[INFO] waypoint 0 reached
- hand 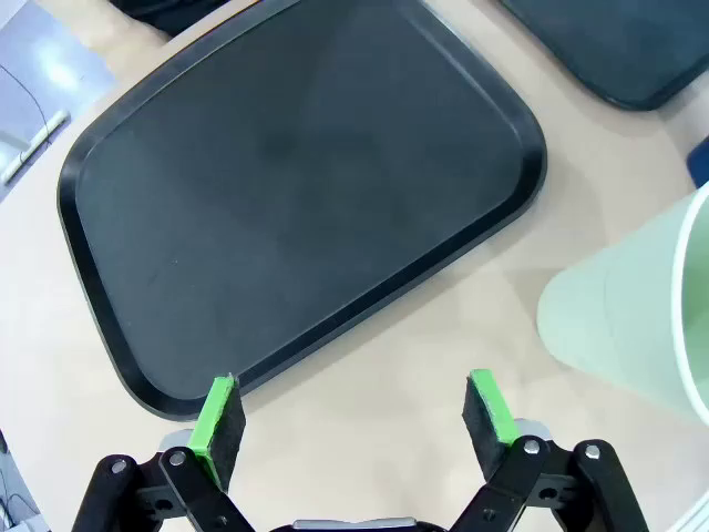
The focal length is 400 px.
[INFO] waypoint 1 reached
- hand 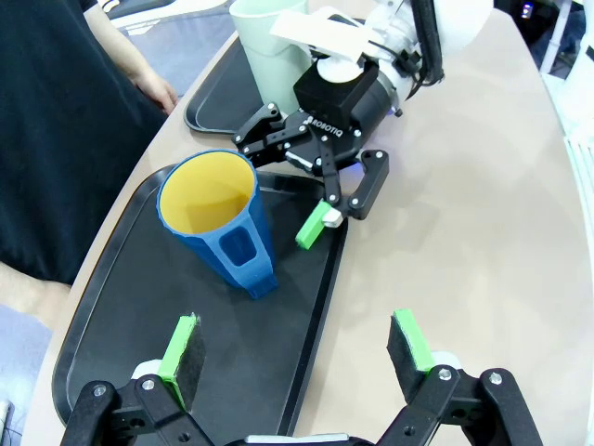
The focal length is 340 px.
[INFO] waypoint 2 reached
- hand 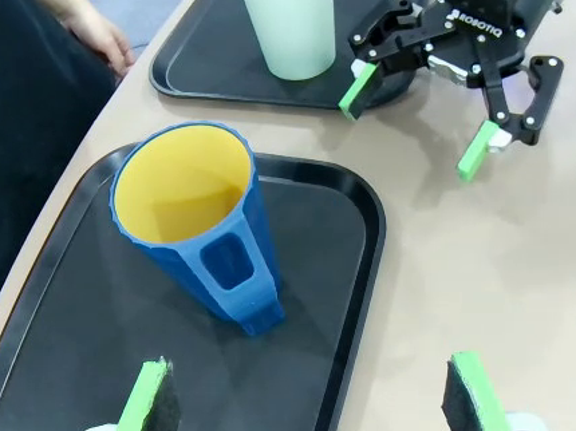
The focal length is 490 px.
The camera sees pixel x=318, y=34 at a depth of 0.398 m.
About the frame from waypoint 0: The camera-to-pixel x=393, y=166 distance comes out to 0.259 m.
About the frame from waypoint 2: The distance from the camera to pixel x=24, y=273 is 0.376 m.
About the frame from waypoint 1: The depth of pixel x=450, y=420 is 0.087 m.
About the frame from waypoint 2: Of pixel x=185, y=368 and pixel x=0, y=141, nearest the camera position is pixel x=185, y=368.
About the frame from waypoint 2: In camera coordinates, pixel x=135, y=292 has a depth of 0.344 m.
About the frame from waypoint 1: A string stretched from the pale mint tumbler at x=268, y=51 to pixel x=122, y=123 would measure 0.265 m.
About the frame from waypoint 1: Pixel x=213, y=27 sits 2.533 m from the camera.
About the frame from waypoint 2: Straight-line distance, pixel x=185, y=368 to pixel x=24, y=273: 0.182 m.
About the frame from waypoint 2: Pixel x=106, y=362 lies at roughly 0.318 m from the camera.
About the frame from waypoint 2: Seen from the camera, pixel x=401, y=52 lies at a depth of 0.318 m.
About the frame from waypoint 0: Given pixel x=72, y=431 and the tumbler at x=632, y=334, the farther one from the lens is pixel x=72, y=431.
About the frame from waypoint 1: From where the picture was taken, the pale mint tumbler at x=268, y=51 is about 0.333 m away.
